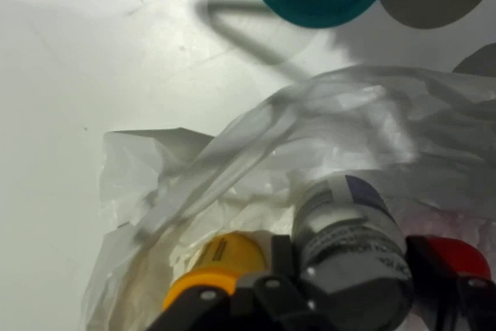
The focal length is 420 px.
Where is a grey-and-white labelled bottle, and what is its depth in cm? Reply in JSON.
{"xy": [352, 231], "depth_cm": 14.7}
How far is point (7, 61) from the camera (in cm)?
21.8
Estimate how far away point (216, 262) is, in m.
0.208
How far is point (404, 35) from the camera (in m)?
0.199
